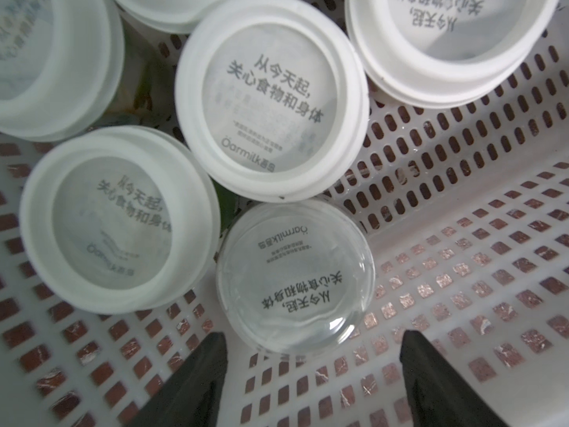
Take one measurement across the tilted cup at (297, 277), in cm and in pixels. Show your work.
Actual size ~ 7.2 cm
Opposite edges: (217, 285), (375, 271)
Apparent size = sqrt((375 - 217)**2 + (285 - 271)**2) = 159 px
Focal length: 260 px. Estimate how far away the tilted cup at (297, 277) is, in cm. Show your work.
Distance from the camera = focal length * actual size / apparent size = 260 * 7.2 / 159 = 11.8 cm
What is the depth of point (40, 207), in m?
0.099
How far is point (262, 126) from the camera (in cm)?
10.1
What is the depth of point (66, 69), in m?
0.096
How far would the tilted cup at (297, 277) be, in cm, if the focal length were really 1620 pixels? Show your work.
Distance from the camera = focal length * actual size / apparent size = 1620 * 7.2 / 159 = 73.4 cm
